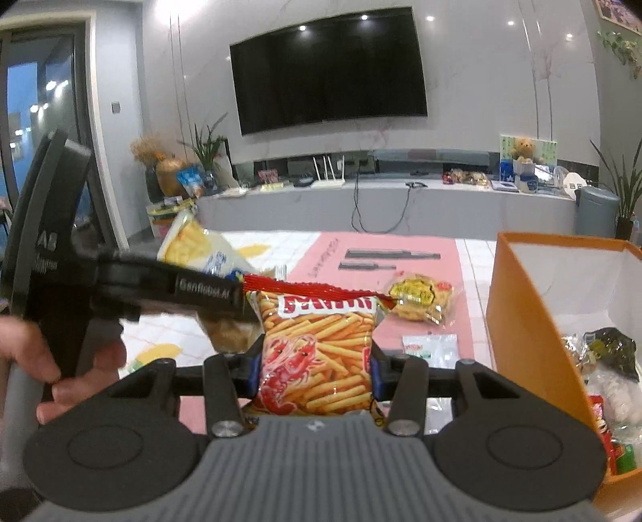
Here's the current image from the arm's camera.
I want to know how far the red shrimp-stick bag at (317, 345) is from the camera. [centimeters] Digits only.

11

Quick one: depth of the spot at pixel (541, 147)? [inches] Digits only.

49

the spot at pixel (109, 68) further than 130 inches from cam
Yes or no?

No.

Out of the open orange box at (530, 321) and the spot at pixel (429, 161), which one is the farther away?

spot at pixel (429, 161)

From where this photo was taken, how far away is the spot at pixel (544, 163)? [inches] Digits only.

50

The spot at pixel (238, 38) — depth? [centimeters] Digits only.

155

